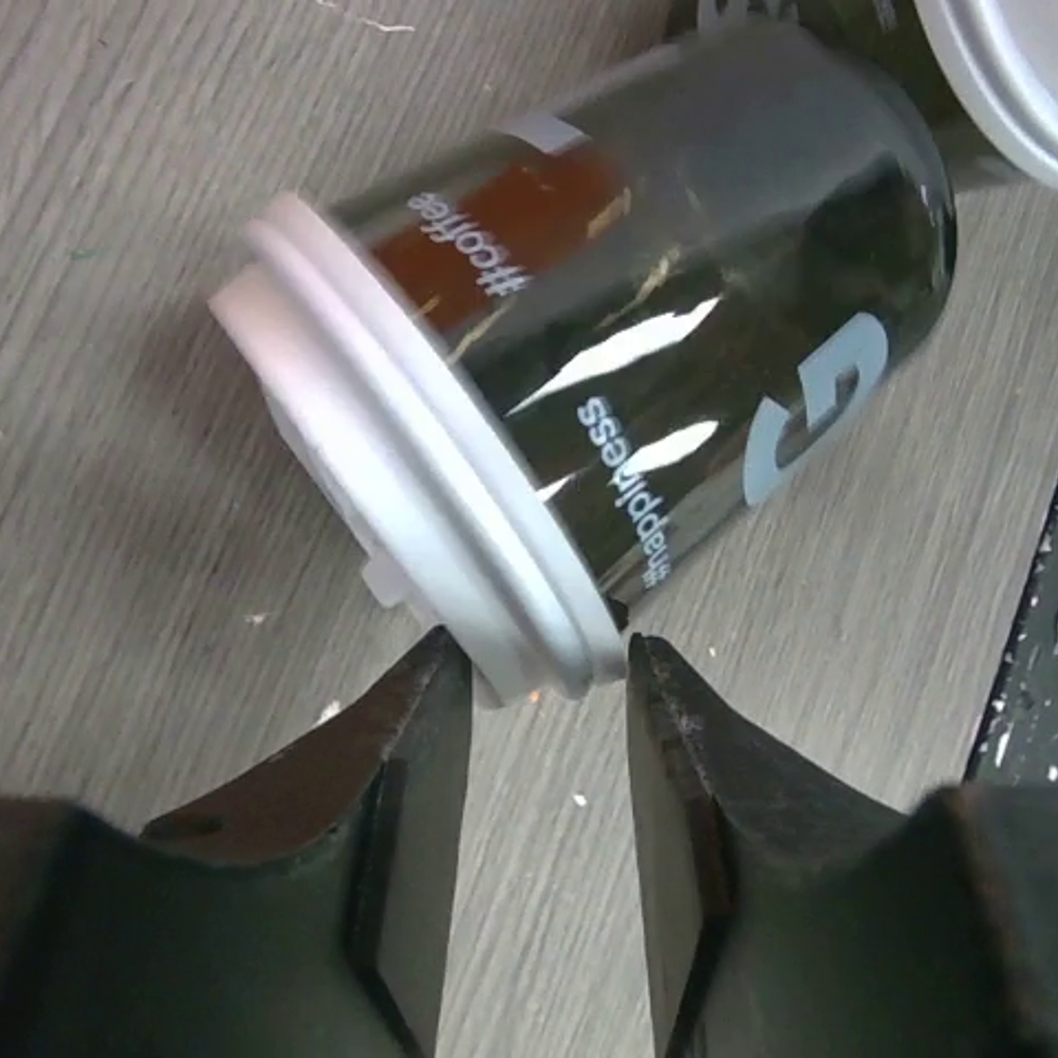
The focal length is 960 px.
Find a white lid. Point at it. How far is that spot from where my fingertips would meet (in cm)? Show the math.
Where the fingertips would meet: at (545, 649), depth ≈ 14.9 cm
White lid: at (389, 430), depth ≈ 10.9 cm
Ahead = object depth - fingertip depth = 10.9 - 14.9 = -4.0 cm
Right of the fingertips ≈ -1.7 cm
Down from the fingertips ≈ -3.0 cm
Straight-line distance = √(ahead² + right² + down²) = √((-4.0)² + (-1.7)² + (-3.0)²) = 5.3 cm
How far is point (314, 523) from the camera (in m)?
0.189
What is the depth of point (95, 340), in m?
0.169
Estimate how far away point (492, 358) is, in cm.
11.0
